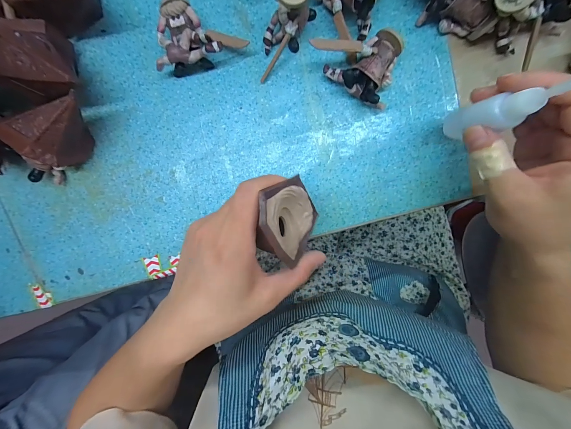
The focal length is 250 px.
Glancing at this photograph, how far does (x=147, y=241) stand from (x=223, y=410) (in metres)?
0.178

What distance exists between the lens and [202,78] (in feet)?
0.801

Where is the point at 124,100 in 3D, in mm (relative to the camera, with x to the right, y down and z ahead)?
(-164, -116, 250)

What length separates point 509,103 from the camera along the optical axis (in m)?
0.158

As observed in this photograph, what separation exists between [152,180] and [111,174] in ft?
0.147

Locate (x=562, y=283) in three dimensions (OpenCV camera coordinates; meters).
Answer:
(0.227, 0.056, 0.201)

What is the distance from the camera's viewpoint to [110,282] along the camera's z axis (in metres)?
0.275

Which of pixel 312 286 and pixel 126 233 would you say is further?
pixel 312 286

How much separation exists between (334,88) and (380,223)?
25.1cm

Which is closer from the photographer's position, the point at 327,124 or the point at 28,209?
the point at 327,124

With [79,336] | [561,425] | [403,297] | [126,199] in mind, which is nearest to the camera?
[561,425]

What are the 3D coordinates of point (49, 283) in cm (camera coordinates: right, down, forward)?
(-26.9, 7.8, 28.0)

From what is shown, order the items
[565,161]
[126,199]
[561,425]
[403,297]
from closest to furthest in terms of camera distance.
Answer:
1. [565,161]
2. [561,425]
3. [126,199]
4. [403,297]

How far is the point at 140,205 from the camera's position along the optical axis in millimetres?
263

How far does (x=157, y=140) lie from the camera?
0.253 m

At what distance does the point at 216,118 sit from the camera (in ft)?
0.814

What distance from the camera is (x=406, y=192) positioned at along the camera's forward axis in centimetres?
24.9

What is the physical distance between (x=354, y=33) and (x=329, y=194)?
0.152 meters

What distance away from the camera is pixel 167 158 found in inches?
10.08

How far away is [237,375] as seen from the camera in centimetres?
21.3

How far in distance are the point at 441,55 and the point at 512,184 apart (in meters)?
0.145

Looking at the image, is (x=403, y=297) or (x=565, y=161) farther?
(x=403, y=297)

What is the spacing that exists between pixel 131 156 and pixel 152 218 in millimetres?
68
